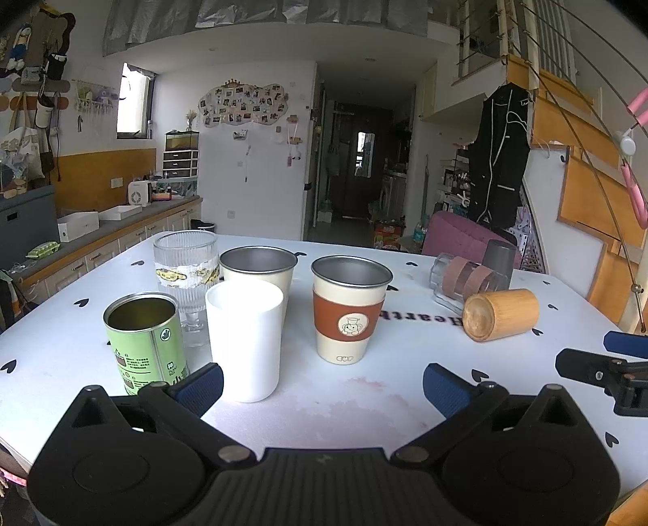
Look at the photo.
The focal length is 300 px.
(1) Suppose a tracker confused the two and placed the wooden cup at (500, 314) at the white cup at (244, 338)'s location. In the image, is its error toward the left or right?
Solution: Left
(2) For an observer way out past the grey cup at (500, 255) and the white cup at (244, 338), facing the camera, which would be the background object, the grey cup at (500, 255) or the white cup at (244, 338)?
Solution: The white cup
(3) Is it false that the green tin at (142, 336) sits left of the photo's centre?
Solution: No
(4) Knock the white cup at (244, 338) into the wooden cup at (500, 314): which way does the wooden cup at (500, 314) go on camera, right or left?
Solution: Right
